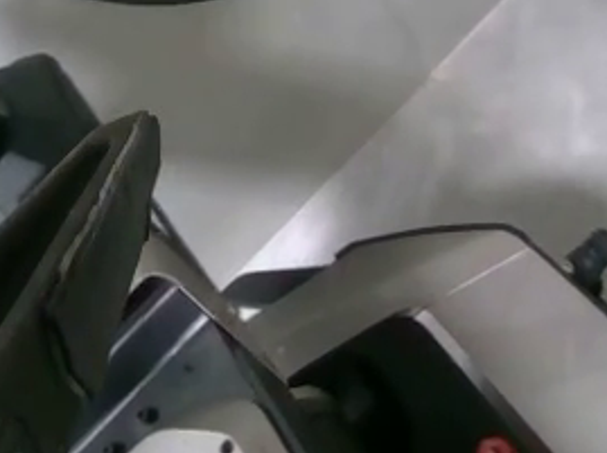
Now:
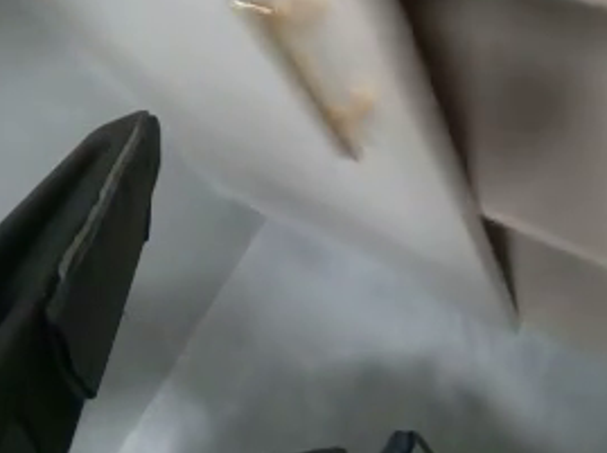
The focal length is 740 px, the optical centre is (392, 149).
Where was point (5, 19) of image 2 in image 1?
out of view
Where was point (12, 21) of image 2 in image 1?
out of view
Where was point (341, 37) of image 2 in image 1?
out of view
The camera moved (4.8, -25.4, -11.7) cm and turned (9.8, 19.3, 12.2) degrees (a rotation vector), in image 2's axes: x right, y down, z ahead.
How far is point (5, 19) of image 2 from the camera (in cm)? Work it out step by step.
In image 1: out of view, so can't triangulate
Depth ~ 65.2 cm
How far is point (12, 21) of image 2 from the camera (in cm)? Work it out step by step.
In image 1: out of view, so can't triangulate
Depth ~ 65.8 cm
